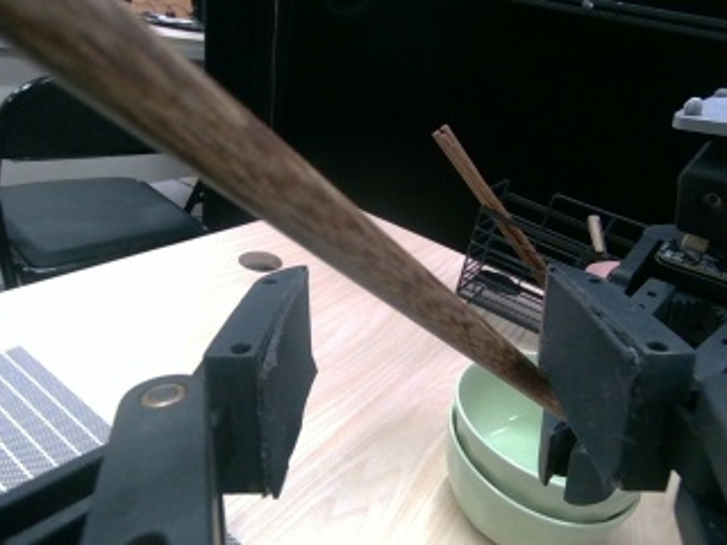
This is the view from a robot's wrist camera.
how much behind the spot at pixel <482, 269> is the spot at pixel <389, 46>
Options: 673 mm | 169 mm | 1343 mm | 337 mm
673 mm
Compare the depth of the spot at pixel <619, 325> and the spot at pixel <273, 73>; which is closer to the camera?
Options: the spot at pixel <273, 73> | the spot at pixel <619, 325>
the spot at pixel <619, 325>
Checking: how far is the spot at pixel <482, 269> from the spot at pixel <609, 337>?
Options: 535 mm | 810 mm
535 mm
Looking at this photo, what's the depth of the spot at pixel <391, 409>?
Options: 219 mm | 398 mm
398 mm
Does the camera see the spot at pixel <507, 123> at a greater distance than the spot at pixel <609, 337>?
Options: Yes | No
Yes
